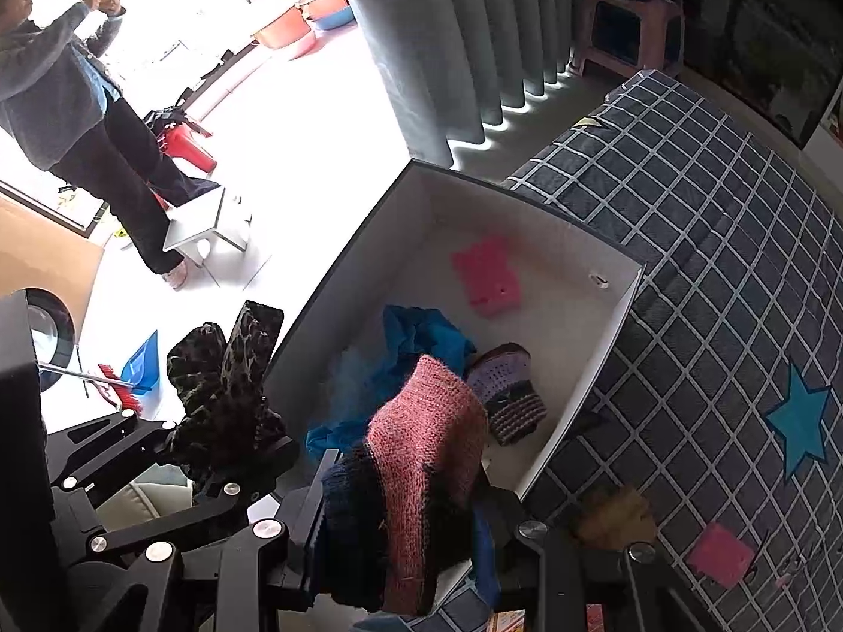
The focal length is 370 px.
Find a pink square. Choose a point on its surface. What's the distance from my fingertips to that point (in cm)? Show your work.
Where the fingertips would meet: pixel (403, 465), depth ≈ 12.9 cm
Pink square: pixel (487, 275), depth ≈ 31.1 cm
Forward = object depth - fingertip depth = 31.1 - 12.9 = 18.2 cm
Right of the fingertips ≈ 7.5 cm
Down from the fingertips ≈ -11.3 cm
Total distance = √(forward² + right² + down²) = √(18.2² + 7.5² + (-11.3)²) = 22.7 cm
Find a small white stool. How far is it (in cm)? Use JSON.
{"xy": [205, 224], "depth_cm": 102.3}
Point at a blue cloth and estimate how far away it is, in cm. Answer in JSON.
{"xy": [427, 338], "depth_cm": 28.2}
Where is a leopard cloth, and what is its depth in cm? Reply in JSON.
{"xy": [223, 386], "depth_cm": 14.7}
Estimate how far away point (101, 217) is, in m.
1.466
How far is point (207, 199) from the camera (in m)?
1.063
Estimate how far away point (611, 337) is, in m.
0.209
